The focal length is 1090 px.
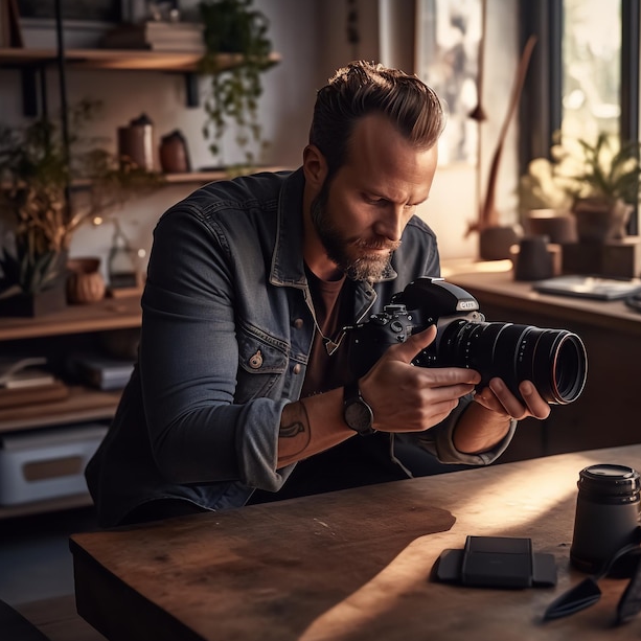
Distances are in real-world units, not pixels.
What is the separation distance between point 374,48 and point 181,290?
204cm

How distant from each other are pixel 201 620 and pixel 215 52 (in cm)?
241

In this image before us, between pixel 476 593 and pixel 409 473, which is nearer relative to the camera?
pixel 476 593

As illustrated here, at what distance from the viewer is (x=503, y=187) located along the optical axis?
3595 millimetres

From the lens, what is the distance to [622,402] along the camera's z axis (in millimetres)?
2492

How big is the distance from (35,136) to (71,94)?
0.23 meters

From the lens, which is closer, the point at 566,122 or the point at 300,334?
the point at 300,334

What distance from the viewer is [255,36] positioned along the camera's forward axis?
3403 millimetres

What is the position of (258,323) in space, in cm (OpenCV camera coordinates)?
(-10, 0, 171)

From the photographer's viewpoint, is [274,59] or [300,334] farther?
[274,59]

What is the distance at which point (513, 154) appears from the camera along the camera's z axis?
3.59 m

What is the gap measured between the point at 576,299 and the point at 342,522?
56.0 inches

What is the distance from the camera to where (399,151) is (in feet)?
5.40

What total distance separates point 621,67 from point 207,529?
7.38 feet

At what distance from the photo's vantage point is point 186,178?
323 cm

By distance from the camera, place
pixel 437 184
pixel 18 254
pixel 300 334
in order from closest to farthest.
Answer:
pixel 300 334 → pixel 18 254 → pixel 437 184

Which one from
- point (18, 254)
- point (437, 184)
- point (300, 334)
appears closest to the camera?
point (300, 334)

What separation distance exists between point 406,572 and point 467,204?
2518mm

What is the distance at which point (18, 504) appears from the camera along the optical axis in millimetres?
2905

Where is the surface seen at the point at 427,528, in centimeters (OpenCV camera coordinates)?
(13, 26, 138)

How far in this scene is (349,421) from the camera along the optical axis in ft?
4.82

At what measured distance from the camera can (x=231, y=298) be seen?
1.69 meters

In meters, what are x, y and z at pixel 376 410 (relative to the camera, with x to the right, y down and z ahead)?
(0.07, 0.12, 1.44)
